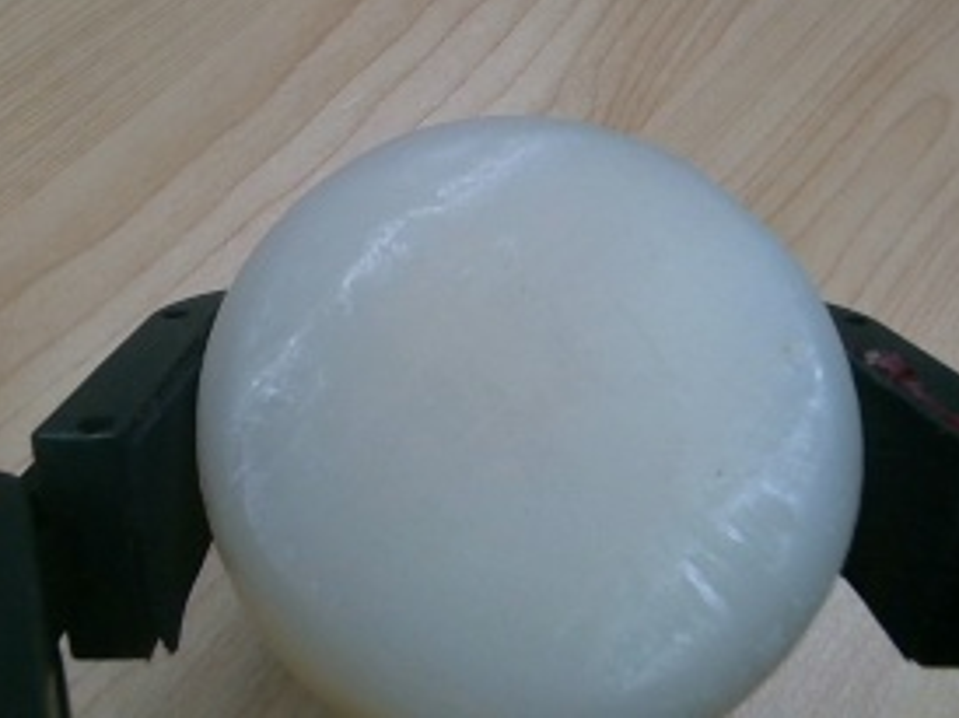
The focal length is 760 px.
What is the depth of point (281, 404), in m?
0.060
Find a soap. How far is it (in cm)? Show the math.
Position in the image: (533, 418)
Endpoints: (201, 418), (855, 418)
Size in pixels = 855 - 201 = 654 px
Physical size: about 5.4 cm
Depth = focal length * physical size / size in pixels = 760 * 5.4 / 654 = 6.3 cm
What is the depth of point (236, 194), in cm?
15.7
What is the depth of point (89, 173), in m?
0.158
